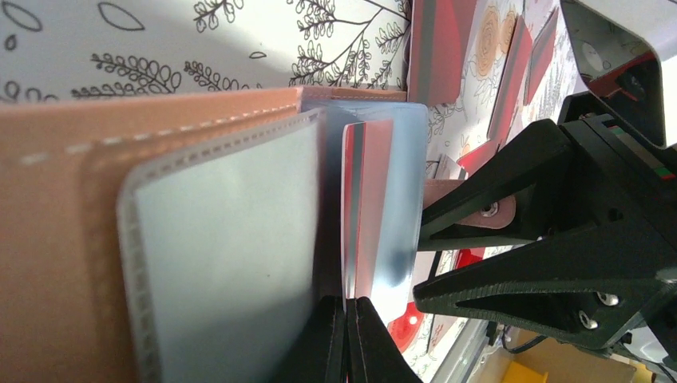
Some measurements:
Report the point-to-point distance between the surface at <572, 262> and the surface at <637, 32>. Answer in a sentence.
The distance of the surface at <572, 262> from the surface at <637, 32> is about 6.7 cm.

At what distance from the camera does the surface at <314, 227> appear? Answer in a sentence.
Along the camera's viewing axis, the surface at <314, 227> is 9.4 cm out.

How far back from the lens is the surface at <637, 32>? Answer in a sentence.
The range from the camera to the surface at <637, 32> is 7.9 cm.

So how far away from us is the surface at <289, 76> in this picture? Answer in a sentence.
The surface at <289, 76> appears at a camera distance of 9.0 cm.

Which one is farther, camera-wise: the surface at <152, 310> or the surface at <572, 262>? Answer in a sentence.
Of the surface at <152, 310> and the surface at <572, 262>, the one farther from the camera is the surface at <572, 262>.

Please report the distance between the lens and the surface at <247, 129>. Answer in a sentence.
The surface at <247, 129> has a depth from the camera of 7.6 cm.

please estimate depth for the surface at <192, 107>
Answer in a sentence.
The camera is separated from the surface at <192, 107> by 6.7 cm.

